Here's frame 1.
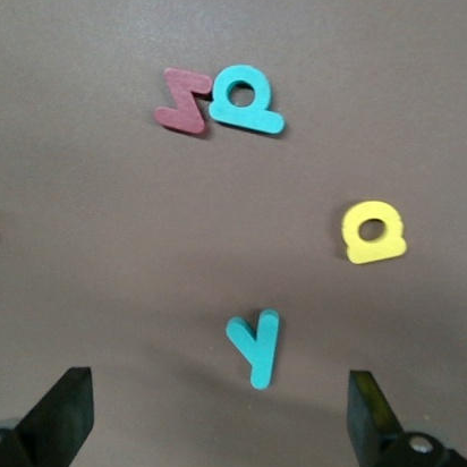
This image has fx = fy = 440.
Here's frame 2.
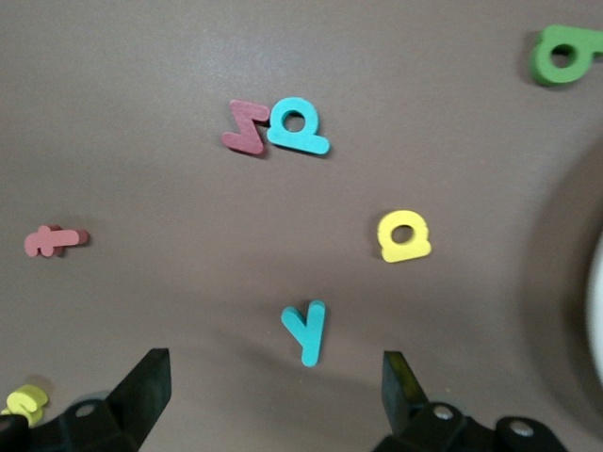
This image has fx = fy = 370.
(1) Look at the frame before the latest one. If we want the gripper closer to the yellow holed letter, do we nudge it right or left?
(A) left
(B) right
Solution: B
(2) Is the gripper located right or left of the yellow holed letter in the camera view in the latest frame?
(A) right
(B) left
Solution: B
